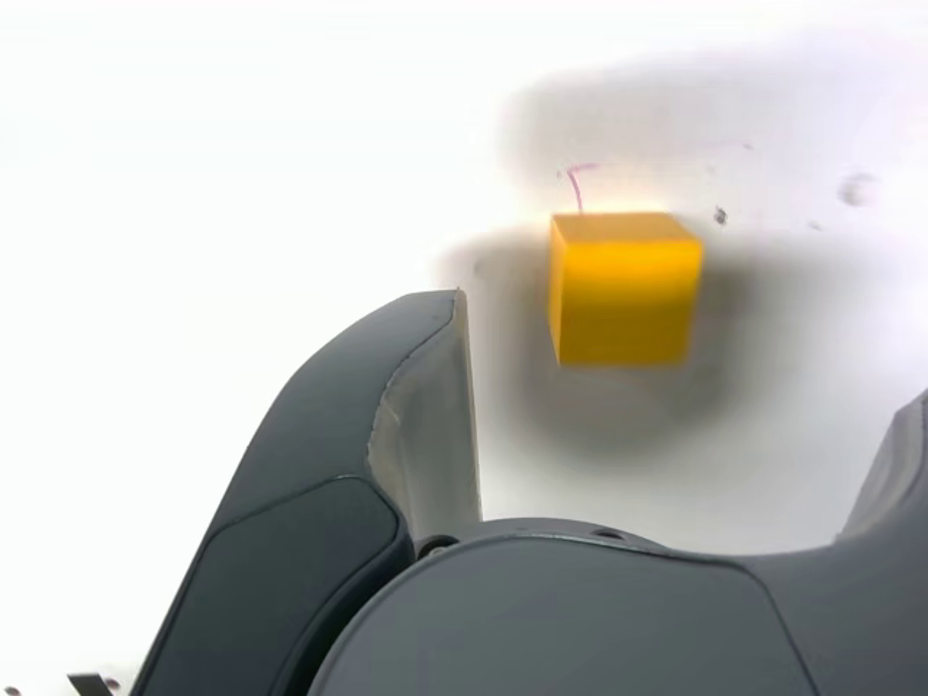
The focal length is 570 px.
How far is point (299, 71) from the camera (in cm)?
18.2
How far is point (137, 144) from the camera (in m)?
0.194
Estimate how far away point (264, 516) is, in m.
0.072
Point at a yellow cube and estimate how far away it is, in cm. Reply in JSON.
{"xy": [624, 267], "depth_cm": 16.3}
